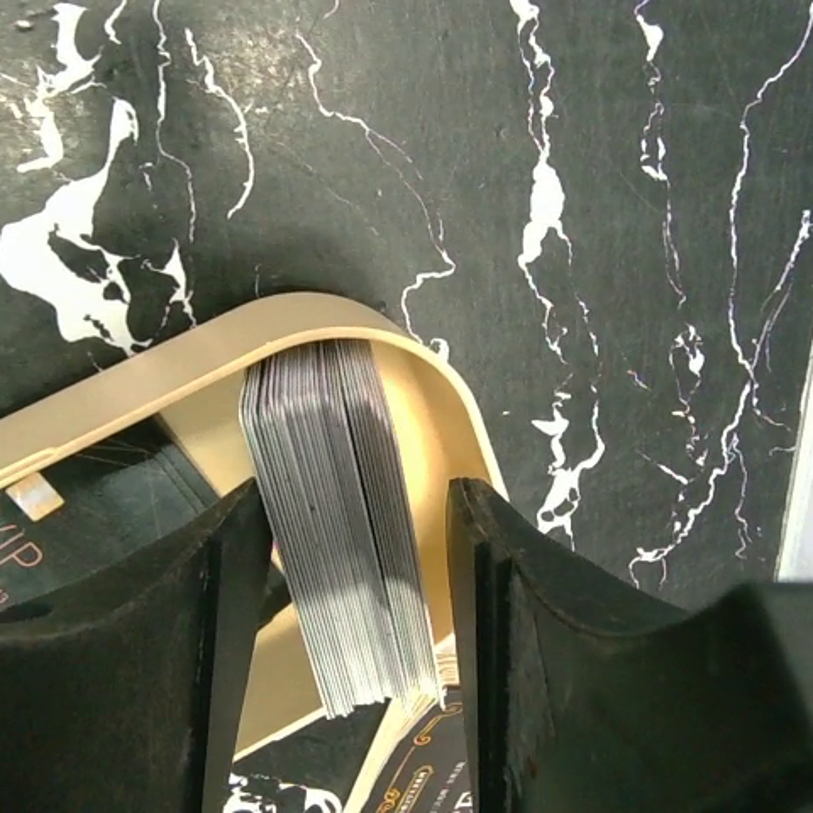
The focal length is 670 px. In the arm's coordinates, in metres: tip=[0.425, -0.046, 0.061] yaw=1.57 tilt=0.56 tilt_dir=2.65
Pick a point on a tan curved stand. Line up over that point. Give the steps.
Tan curved stand: pixel (185, 380)
Spot straight below the gripper: (359, 487)
Offset right in the image ≈ -0.035 m
Offset up in the image ≈ 0.026 m
Image right, in the arm's axes = (cos(yaw), sin(yaw)) = (cos(1.57), sin(1.57)) = (0.001, 1.000)
Image up, in the arm's axes = (-sin(yaw), cos(yaw)) = (-1.000, 0.001)
Move = offset right × image right + offset up × image up = -0.035 × (0.001, 1.000) + 0.026 × (-1.000, 0.001) = (-0.026, -0.035) m
New position = tip + move = (0.425, -0.046) + (-0.026, -0.035) = (0.399, -0.081) m
Length of the move = √((-0.026)² + (-0.035)²) = 0.044 m
Lined up before the move (within 0.02 m)? 0.044 ≥ 0.02, so no
